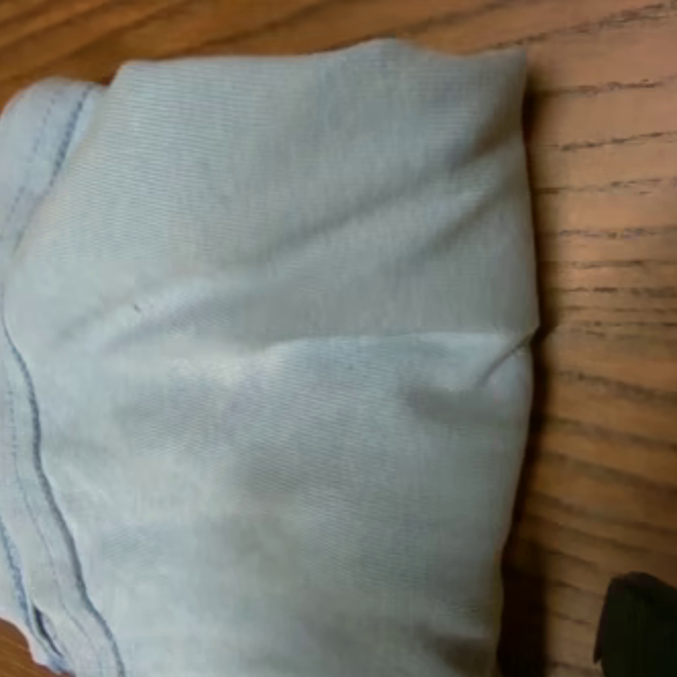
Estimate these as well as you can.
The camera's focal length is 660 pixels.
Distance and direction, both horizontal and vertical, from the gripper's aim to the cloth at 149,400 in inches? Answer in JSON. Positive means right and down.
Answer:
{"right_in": -1.3, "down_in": -0.1}
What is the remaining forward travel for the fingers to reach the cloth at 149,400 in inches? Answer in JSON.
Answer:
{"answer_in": 2.4}
